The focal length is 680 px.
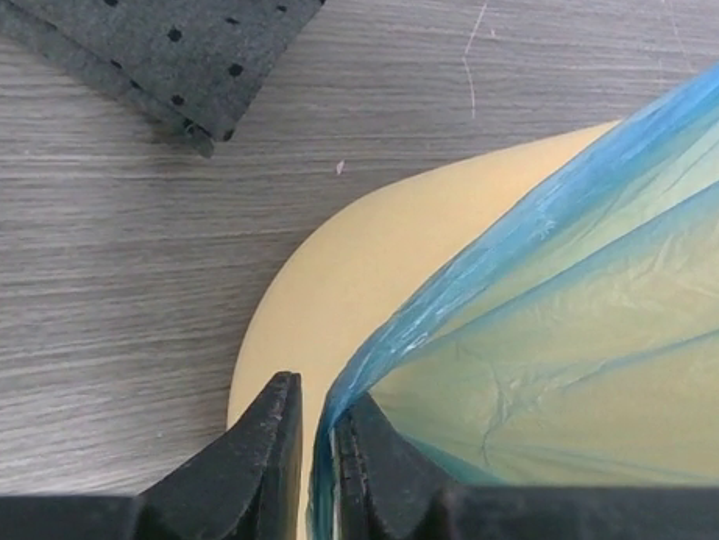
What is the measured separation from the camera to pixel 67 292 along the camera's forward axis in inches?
9.25

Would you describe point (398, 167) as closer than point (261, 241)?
No

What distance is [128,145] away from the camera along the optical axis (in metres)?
0.247

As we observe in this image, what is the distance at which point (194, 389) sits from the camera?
25.9 cm

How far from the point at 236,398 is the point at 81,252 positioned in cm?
8.0

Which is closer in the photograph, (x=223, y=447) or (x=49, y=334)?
(x=223, y=447)

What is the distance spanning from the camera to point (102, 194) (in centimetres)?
24.2

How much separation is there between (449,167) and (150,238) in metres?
0.131

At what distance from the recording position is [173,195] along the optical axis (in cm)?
25.6

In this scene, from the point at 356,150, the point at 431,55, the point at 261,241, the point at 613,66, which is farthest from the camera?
the point at 613,66

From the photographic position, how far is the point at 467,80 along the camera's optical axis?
0.331 meters

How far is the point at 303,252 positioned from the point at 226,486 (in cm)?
20.1

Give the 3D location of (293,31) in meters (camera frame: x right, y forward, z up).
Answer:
(-0.023, 0.236, 0.082)

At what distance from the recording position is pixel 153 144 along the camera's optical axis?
251mm

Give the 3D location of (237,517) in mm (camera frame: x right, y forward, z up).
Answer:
(-13, 68, -26)

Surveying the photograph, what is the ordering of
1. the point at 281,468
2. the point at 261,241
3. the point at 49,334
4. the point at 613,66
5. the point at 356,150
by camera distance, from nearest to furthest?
1. the point at 281,468
2. the point at 49,334
3. the point at 261,241
4. the point at 356,150
5. the point at 613,66

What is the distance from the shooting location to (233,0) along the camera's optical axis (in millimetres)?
234

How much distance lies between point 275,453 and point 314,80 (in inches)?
8.65

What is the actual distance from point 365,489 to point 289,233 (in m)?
0.206

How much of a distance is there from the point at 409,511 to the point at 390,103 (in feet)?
0.836

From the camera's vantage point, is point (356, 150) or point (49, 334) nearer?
point (49, 334)

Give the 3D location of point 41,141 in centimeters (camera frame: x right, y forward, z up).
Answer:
(-11.1, 23.1, 4.5)

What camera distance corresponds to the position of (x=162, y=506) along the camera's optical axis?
7.4cm
